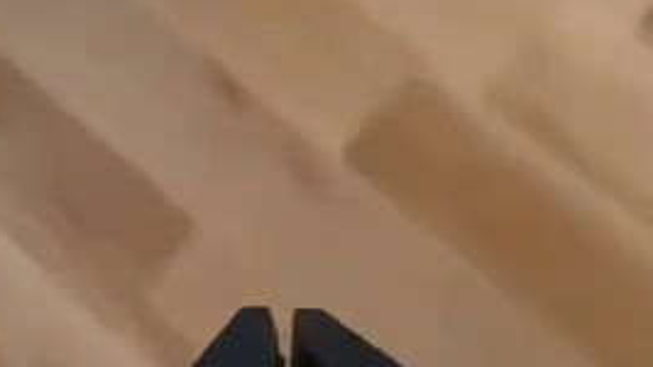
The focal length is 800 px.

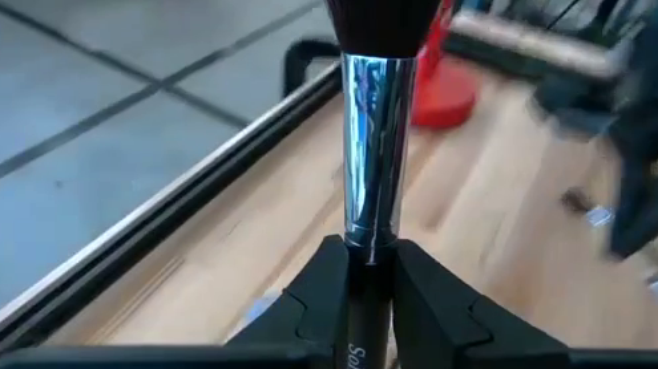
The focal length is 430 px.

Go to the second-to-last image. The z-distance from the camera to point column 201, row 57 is 10.4 inches.
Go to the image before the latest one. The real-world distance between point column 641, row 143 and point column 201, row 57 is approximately 5.5 inches.
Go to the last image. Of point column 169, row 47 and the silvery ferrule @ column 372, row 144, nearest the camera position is the silvery ferrule @ column 372, row 144.
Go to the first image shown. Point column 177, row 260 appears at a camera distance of 9.7 inches.
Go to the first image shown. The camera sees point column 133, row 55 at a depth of 10.4 inches.
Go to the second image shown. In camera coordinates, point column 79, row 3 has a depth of 105.2 inches.
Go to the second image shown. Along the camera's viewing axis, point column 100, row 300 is 12.2 inches out.
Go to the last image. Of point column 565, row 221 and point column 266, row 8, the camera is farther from point column 266, row 8.
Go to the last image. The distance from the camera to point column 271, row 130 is 17.6 inches.
